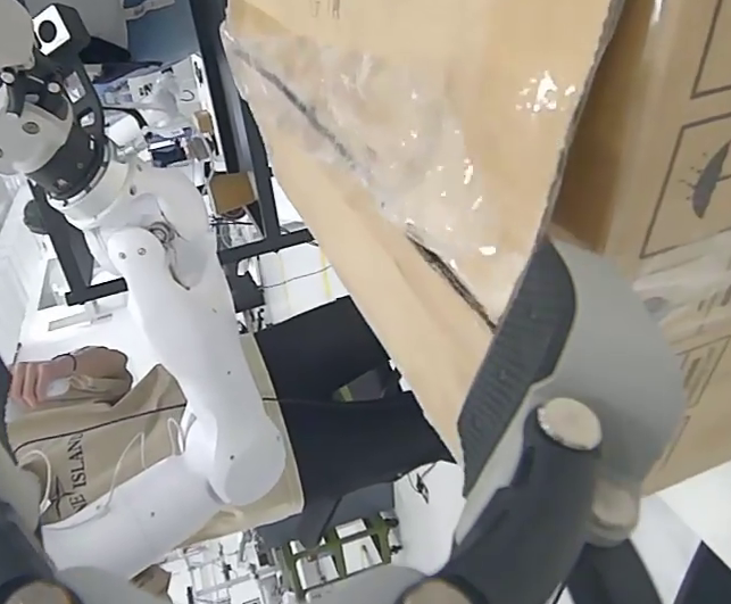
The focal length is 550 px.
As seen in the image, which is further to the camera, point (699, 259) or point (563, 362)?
point (699, 259)

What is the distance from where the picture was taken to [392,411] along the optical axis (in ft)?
3.43

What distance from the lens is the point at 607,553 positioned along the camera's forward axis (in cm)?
8.8

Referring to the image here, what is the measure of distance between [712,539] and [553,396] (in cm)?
36.0

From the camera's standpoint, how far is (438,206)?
0.16 m

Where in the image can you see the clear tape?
(350, 125)

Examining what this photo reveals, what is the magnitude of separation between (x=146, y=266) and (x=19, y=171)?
0.13 m

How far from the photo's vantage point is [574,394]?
0.09m

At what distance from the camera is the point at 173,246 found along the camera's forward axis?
1.535 ft

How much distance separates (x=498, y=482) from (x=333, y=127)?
17.4cm

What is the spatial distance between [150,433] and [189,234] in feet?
1.80

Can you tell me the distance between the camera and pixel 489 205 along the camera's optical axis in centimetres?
14.2

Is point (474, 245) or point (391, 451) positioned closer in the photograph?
point (474, 245)

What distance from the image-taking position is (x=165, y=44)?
3.261ft

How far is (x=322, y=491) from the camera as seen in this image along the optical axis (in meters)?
0.98

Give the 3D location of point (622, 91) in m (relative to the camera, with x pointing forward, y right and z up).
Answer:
(0.107, 0.049, 0.039)

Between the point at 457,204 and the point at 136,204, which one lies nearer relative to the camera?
the point at 457,204

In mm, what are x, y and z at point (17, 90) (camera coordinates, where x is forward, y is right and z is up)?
(317, -231, 135)
